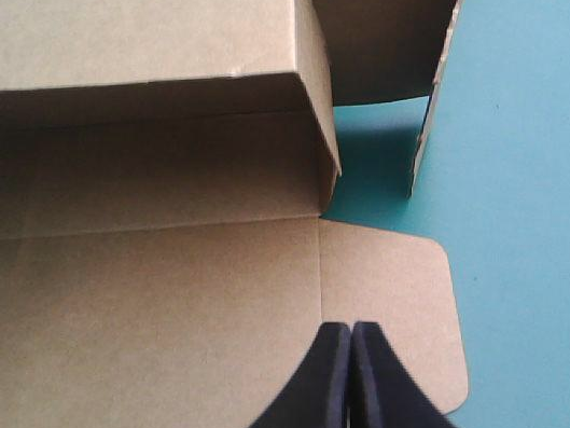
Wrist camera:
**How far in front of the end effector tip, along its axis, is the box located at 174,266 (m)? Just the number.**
0.258

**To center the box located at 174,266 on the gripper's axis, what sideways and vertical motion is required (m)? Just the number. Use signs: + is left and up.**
[0.129, -0.101]

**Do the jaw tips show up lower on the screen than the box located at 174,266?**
yes

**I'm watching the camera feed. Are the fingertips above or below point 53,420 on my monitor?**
above

